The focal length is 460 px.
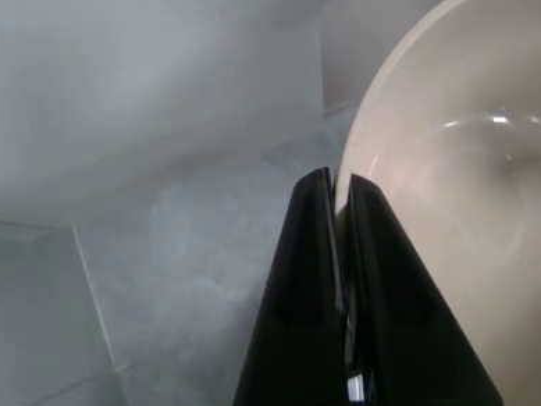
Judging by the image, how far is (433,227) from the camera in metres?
0.17

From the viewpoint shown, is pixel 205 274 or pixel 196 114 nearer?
pixel 196 114

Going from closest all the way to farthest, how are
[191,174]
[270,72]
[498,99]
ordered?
[498,99], [270,72], [191,174]

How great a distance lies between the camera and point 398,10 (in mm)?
656

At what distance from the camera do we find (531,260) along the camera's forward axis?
17.6 centimetres

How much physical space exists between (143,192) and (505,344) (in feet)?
1.90

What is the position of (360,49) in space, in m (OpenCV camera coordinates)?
(0.133, -0.225, 0.659)

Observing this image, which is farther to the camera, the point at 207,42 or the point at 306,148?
the point at 306,148

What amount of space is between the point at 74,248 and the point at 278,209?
0.32 meters

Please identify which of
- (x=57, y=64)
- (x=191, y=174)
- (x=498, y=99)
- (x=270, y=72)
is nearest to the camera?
(x=498, y=99)

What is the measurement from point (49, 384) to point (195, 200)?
318mm

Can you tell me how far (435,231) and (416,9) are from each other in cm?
58.0

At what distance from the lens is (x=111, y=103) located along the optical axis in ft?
1.21

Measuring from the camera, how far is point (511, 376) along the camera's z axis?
0.16 meters

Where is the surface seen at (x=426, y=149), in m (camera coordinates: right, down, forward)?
(0.059, -0.020, 0.169)

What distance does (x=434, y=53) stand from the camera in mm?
136

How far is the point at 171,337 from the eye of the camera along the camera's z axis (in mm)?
719

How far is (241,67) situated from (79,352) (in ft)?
1.57

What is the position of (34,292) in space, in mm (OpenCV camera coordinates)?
(-300, 114, 596)

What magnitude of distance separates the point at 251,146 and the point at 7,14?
0.43 meters

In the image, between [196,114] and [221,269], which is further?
[221,269]

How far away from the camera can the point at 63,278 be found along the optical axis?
26.40 inches

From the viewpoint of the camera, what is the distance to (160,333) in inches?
28.39
